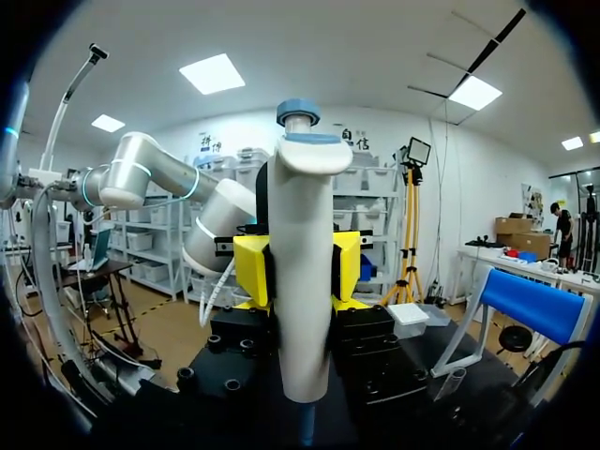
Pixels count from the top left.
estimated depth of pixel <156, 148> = 0.37 m
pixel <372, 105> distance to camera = 2.23 m
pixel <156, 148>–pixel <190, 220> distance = 2.12 m
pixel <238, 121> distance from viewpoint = 2.47 m
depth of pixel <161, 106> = 1.95 m
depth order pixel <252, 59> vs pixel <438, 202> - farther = Pixel <438, 202>
